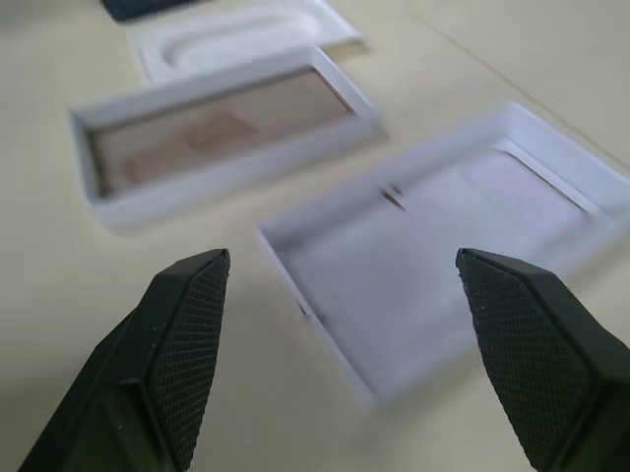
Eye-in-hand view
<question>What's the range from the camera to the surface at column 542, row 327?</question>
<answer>6.7 centimetres</answer>
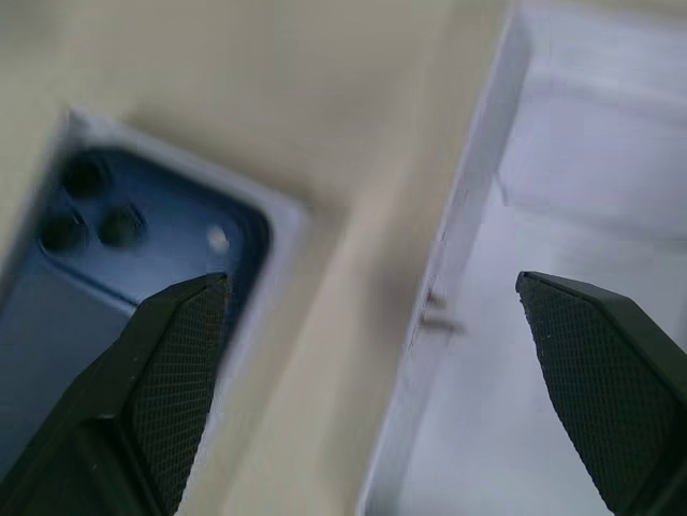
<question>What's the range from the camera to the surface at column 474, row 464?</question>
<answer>13.4 centimetres</answer>
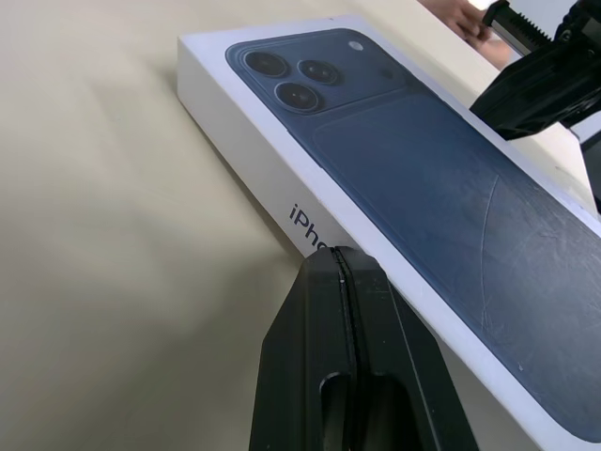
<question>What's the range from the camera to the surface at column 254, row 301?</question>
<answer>10.2 centimetres</answer>
